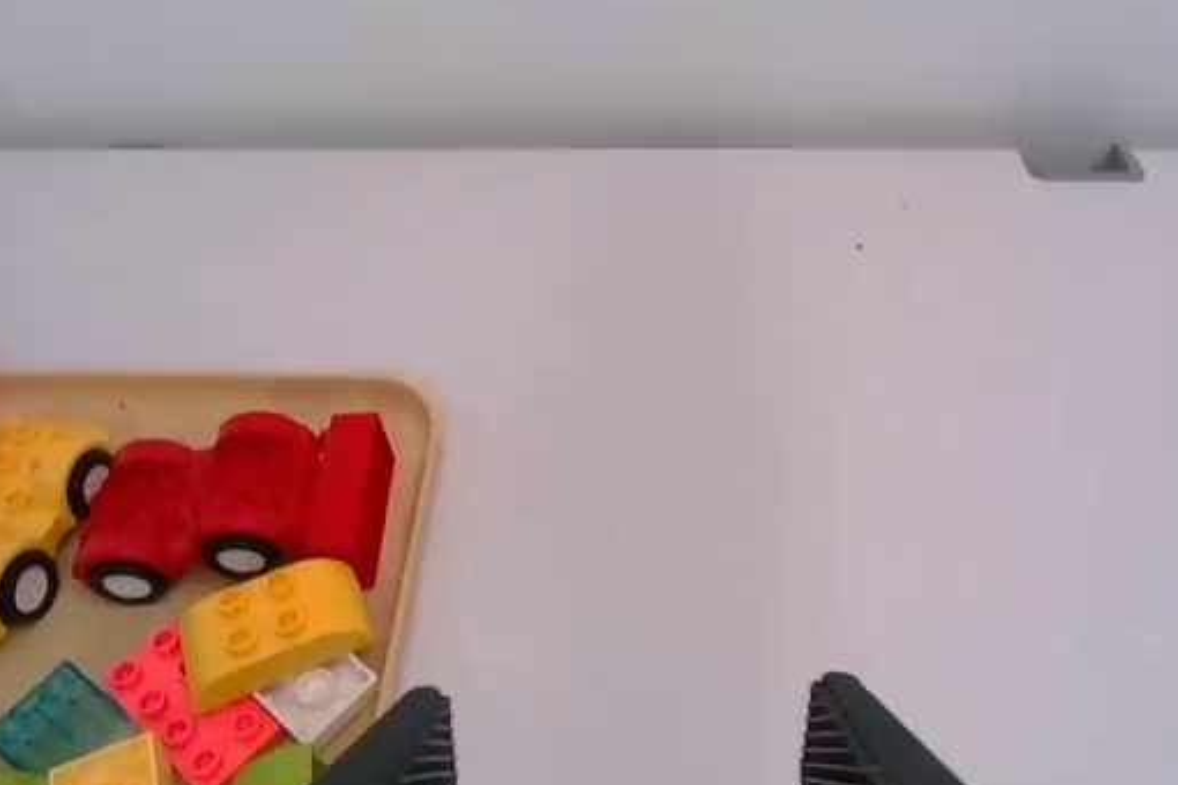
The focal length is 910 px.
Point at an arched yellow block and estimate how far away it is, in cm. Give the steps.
Pixel: (278, 633)
Edges: (251, 581), (288, 675)
Size in pixels = √((288 − 251)² + (675 − 581)²) = 101 px
Actual size ≈ 3.5 cm
Distance from the camera = focal length × actual size / size in pixels = 910 × 3.5 / 101 = 31.5 cm
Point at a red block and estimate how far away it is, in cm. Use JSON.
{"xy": [349, 495], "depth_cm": 34.3}
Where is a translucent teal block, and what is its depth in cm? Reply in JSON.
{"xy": [61, 719], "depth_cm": 29.1}
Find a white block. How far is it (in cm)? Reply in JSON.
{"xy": [319, 698], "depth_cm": 30.9}
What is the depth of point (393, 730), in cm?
7.9
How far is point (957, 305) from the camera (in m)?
0.450
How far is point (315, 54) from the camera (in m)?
0.518
